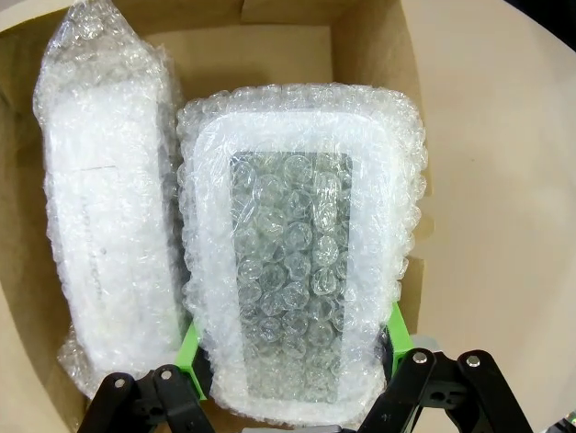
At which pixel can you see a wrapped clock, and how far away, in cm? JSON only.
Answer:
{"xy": [298, 242], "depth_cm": 10.5}

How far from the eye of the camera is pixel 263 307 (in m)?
0.111

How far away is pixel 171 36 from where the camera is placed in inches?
6.83

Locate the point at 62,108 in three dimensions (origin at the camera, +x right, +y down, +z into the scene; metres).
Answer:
(-0.084, -0.041, 0.100)

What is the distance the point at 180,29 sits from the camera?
6.81 inches

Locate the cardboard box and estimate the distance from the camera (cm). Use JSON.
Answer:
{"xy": [363, 39], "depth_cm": 15.3}

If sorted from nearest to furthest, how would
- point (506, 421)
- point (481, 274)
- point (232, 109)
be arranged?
1. point (506, 421)
2. point (232, 109)
3. point (481, 274)

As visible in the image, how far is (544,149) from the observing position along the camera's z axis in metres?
0.253

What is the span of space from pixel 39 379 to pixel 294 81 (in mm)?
221

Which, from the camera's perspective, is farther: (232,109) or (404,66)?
(404,66)

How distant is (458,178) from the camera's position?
0.236 meters

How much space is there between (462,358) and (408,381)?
2.3 cm

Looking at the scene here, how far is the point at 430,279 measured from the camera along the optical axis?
0.813ft

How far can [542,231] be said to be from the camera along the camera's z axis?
0.271 m

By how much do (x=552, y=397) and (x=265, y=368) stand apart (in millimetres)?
562

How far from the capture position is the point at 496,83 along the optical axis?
22.9 centimetres

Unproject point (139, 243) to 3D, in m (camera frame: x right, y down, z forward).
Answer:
(-0.058, 0.010, 0.120)

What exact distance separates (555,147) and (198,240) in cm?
34.5
